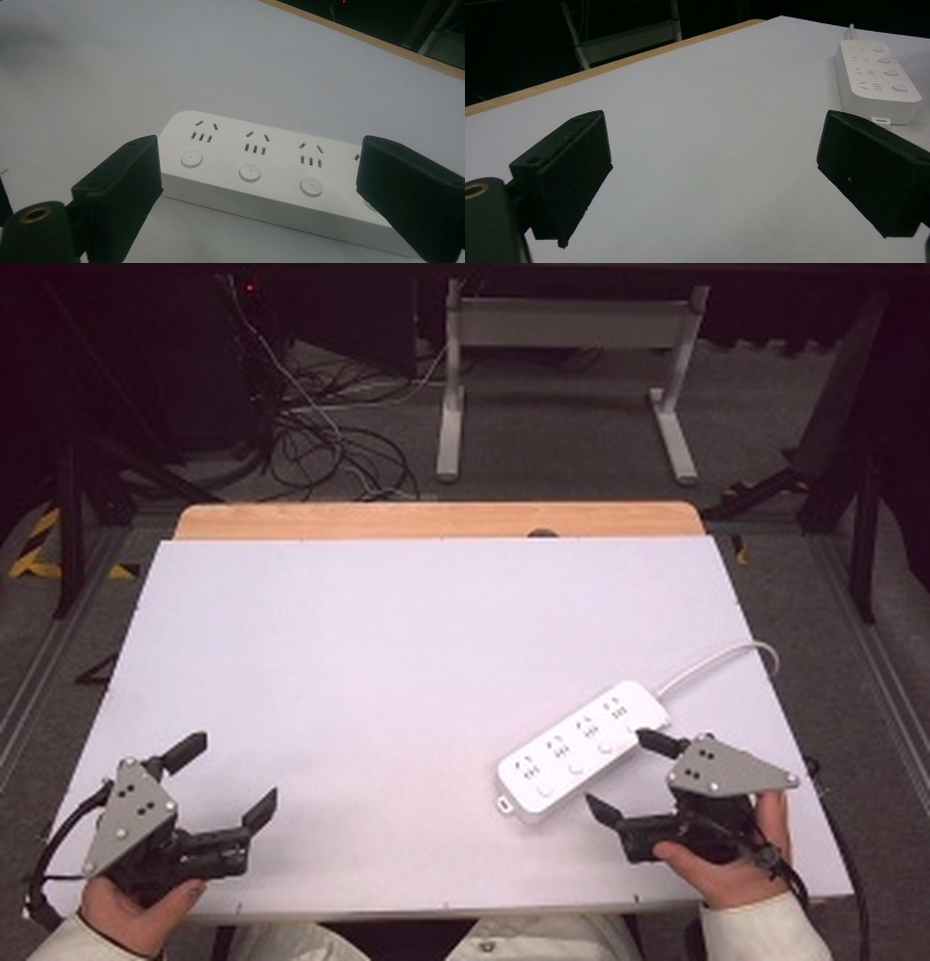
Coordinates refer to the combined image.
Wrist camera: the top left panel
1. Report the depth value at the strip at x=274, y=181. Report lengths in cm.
roughly 16.0 centimeters
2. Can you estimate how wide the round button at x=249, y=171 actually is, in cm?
roughly 1.4 centimeters
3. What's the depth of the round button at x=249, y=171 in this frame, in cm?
roughly 16.1 centimeters
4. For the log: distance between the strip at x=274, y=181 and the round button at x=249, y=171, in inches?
roughly 0.7 inches
